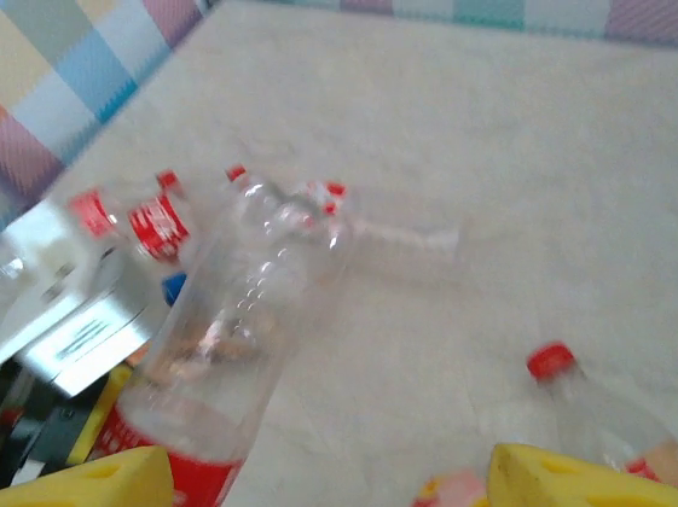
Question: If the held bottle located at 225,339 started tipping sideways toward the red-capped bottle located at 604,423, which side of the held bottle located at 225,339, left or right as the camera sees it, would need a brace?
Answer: right

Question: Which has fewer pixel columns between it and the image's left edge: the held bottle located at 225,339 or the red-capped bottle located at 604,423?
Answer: the held bottle

